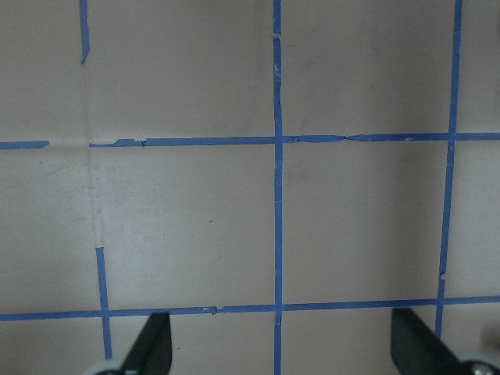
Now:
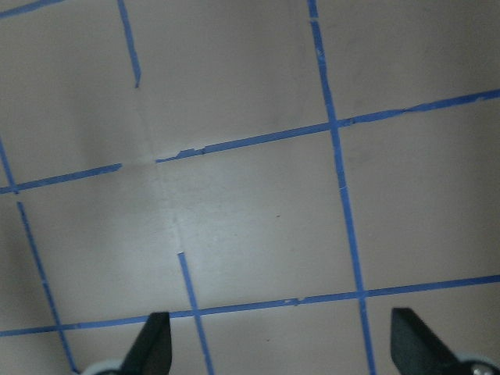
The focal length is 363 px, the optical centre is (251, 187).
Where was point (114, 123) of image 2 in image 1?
[47, 96]
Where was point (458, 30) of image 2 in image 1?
[399, 75]
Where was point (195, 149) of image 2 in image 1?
[136, 140]
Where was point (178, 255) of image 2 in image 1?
[96, 249]
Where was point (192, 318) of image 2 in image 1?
[99, 319]
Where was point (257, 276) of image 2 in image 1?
[179, 280]
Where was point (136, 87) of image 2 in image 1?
[81, 63]
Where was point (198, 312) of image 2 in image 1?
[108, 313]
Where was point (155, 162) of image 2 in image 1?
[89, 146]
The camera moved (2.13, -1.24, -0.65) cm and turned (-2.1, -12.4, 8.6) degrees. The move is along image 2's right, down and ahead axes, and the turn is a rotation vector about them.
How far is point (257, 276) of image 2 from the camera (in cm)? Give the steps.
In image 1: (179, 280)
Lens distortion: small
Without the rotation = (179, 280) rotated by (2.1, 12.4, -8.6) degrees = (272, 268)
Disparity in x = 272 − 257 = 15 px
Pixels from centre = 272 − 251 = 21 px
Depth = (focal length × move right − pixels from centre × move ahead) / disparity = (363 × 2.13 − 21 × (-0.65)) / 15 = (773.19 − (-13.65)) / 15 = 786.84 / 15 = 52.5 cm
